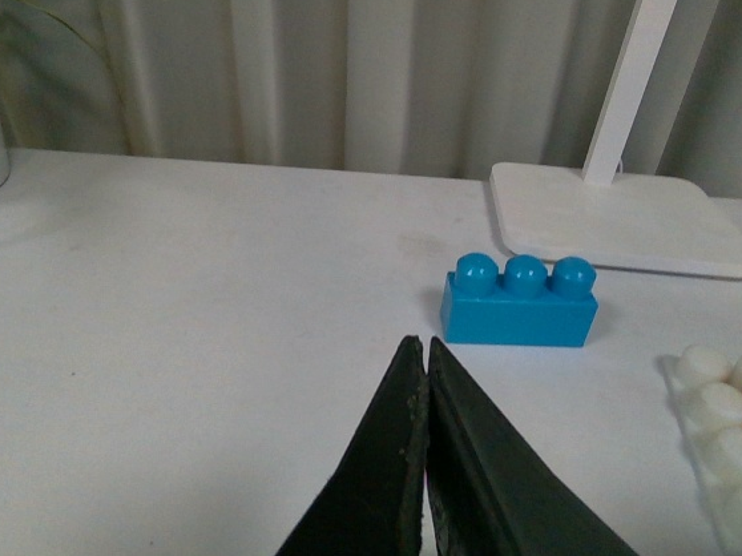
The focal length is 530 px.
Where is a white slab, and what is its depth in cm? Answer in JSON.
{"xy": [645, 222], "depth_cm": 47.8}
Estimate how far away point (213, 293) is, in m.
0.394
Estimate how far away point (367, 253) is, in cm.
44.5
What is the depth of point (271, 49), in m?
0.551
